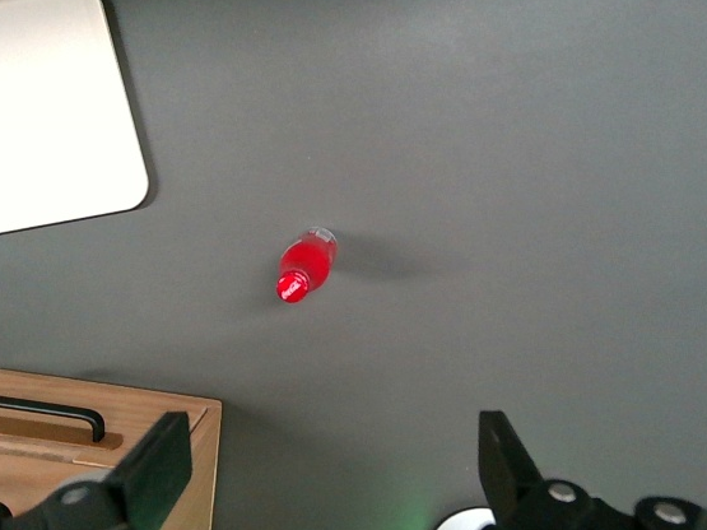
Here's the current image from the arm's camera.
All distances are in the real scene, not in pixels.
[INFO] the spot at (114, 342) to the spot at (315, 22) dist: 47.7 centimetres
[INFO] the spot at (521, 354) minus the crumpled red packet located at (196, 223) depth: Not found
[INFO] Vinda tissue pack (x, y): Vinda tissue pack not found
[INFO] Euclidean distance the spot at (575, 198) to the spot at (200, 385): 53.7 centimetres
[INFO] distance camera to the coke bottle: 48.7 centimetres
